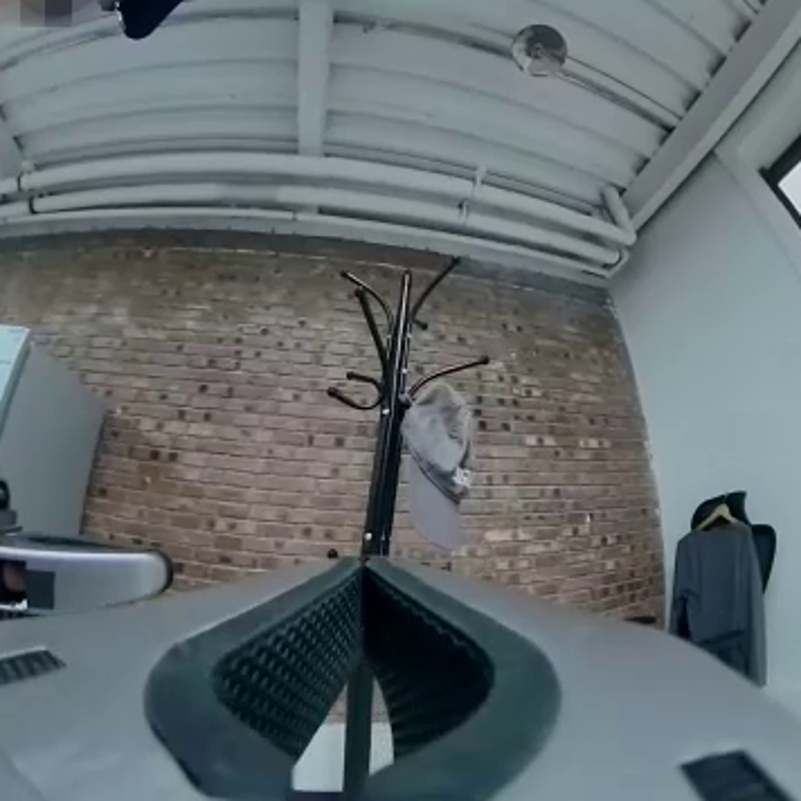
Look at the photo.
3D dist the cap at (439, 419) to the brim at (435, 507) = 0.144 m
the cap at (439, 419) long side = 0.266 m
grip width for the cap at (439, 419) = 0.087 m
